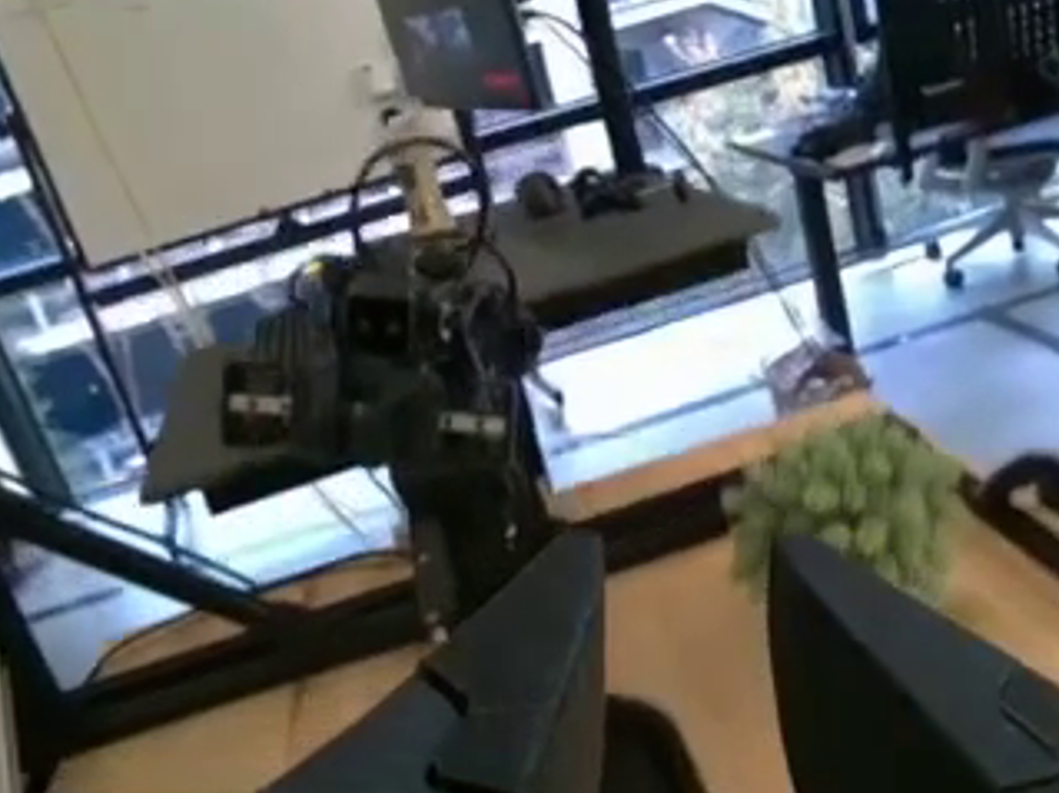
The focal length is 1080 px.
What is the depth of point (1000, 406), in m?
2.836
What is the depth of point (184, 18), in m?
2.949
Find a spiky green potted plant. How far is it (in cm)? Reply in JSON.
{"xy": [858, 486], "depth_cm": 66.5}
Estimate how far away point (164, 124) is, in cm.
302.1
